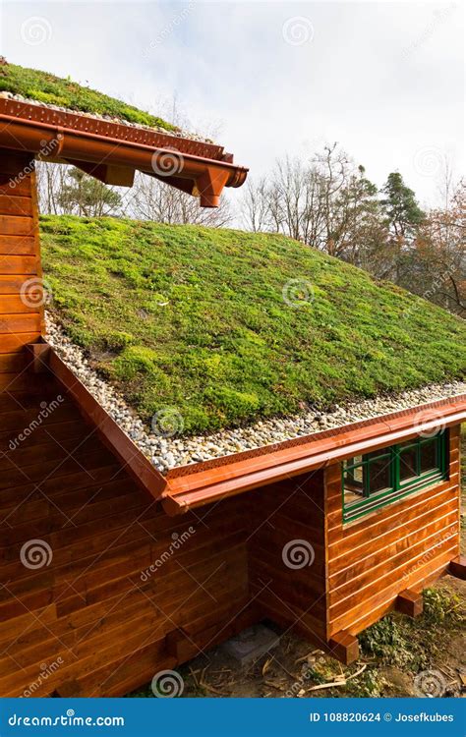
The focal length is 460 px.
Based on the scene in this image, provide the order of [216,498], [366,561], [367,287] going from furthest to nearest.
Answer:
[367,287], [366,561], [216,498]

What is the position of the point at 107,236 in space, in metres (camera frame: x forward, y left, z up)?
(7.26, 1.99, 2.10)

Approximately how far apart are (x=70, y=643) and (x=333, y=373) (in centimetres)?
399

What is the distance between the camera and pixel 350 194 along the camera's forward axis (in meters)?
24.8

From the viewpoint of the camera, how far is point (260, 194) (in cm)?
2638

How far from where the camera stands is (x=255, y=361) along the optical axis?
17.5ft

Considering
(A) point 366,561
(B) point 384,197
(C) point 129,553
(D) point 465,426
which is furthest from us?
(B) point 384,197

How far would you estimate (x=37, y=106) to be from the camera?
3.14 m

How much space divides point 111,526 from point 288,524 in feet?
6.70

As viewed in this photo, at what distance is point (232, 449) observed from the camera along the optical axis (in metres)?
3.83

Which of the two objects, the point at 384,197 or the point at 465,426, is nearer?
the point at 465,426

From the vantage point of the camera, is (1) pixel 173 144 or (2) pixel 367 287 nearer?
(1) pixel 173 144

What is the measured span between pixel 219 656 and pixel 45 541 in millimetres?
2628

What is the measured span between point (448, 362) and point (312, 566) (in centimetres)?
415

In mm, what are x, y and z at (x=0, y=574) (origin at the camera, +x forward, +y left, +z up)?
(3877, 1974, -1749)

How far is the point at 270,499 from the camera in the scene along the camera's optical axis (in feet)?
18.1

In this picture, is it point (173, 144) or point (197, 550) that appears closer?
point (173, 144)

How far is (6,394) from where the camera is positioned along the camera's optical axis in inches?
150

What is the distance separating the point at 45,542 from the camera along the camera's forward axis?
410 centimetres

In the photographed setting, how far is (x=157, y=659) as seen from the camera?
4.90 m

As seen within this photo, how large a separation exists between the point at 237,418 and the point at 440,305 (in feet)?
64.4

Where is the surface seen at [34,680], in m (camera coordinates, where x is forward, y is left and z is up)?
(4.07, 1.77, -2.78)

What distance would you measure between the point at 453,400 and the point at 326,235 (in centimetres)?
2009
